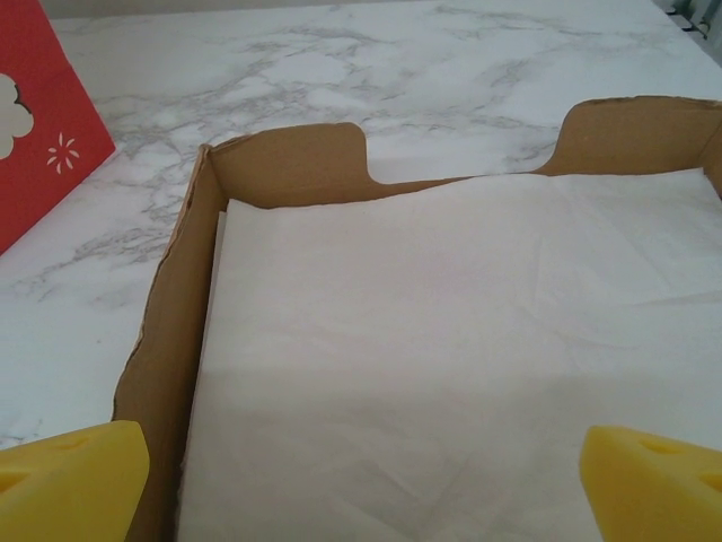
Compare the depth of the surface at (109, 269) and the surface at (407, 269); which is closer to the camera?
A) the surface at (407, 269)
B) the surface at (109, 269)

A

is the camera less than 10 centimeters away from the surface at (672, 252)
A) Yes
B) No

B

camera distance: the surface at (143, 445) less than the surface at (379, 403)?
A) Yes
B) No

A

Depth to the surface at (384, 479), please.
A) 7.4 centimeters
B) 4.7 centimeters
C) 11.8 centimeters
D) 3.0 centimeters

C

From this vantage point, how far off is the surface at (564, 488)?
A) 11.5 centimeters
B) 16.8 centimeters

A

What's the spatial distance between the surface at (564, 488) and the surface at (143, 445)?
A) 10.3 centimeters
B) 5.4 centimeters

A

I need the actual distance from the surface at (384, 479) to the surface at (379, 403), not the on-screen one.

2.1 centimeters

